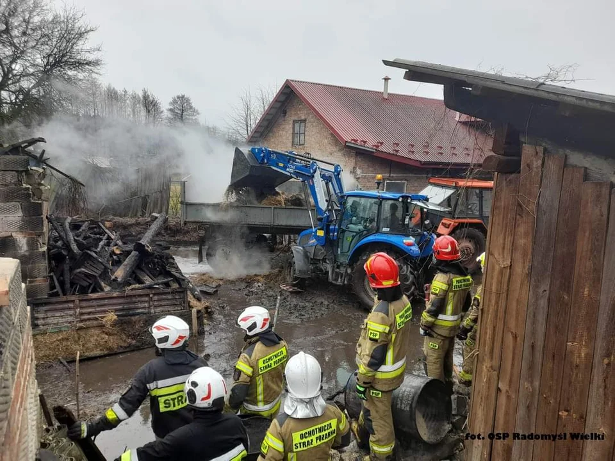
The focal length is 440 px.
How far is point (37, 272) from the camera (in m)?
6.633
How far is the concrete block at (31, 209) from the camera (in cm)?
652.0
